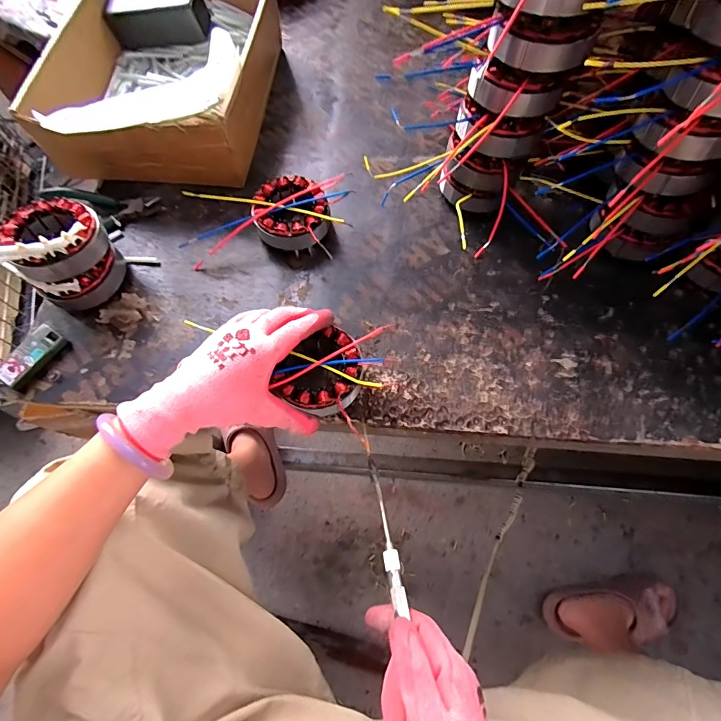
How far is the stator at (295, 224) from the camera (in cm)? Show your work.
Endpoints: (296, 175), (296, 256)
True span ~ 9.4 cm
Apparent span = 256 - 175 = 81 px
Focal length ~ 400 px
Distance = focal length * true span / apparent span = 400 * 9.4 / 81 = 46.4 cm
